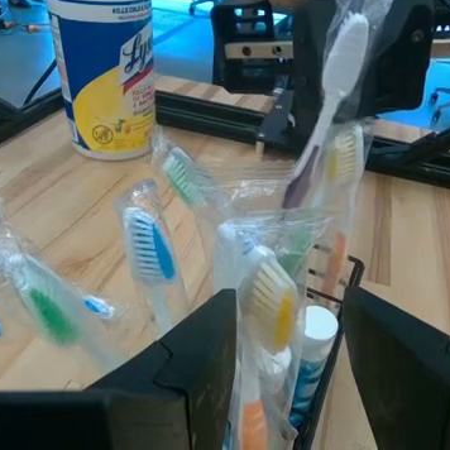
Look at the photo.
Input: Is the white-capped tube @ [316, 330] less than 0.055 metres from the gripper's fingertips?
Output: no
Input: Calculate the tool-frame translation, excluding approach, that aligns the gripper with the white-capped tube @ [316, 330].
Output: right: 0.021 metres / down: 0.068 metres
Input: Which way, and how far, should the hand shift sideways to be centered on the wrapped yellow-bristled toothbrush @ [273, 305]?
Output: left: 0.006 metres
